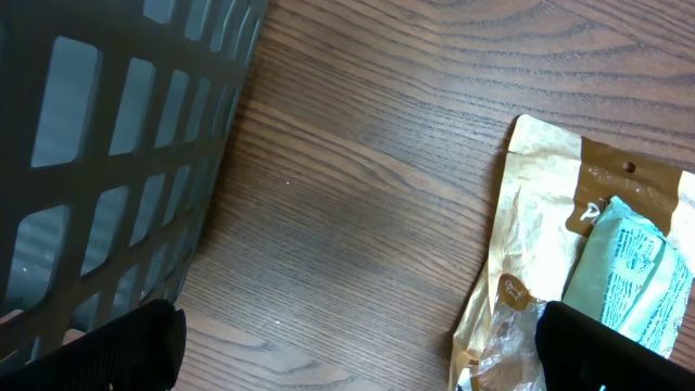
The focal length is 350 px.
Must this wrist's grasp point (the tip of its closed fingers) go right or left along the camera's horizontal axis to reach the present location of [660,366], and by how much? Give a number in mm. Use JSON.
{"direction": "right", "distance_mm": 55}

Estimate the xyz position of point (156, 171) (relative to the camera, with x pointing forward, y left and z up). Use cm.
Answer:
(14.1, 7.7, 1.0)

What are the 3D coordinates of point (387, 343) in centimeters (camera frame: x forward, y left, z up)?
(26.2, -2.9, -11.0)

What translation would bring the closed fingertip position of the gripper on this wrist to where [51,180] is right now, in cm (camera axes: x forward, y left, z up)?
(-0.9, 7.3, 3.8)

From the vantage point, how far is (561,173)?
8.44 inches

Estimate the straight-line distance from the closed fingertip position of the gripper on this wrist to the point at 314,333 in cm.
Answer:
18.4

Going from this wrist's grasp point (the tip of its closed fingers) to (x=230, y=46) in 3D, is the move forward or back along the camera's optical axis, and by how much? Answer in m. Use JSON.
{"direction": "forward", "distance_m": 0.086}

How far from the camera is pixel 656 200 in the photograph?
223 millimetres

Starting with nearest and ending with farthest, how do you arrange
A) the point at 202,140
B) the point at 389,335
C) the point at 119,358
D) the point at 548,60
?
the point at 119,358 → the point at 202,140 → the point at 548,60 → the point at 389,335

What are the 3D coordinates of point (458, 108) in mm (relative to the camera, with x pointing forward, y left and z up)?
(228, -71, 57)

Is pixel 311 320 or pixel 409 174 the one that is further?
pixel 311 320

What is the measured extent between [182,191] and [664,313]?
0.270m

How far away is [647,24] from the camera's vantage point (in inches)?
8.42

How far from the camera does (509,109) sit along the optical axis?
227mm

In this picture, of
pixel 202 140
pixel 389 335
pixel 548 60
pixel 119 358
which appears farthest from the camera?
pixel 389 335

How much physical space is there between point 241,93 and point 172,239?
0.106 m

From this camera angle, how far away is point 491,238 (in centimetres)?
23.5

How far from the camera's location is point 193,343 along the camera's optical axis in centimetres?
27.0

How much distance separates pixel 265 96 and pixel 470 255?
0.177 metres

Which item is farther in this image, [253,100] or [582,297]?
[253,100]

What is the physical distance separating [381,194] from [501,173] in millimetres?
81

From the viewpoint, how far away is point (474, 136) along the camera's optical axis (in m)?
0.231

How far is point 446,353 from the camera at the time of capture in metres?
0.261

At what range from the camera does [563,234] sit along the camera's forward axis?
209mm

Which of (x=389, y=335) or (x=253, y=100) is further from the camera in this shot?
(x=389, y=335)

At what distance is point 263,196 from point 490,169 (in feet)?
0.508

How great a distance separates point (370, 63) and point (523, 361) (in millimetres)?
214
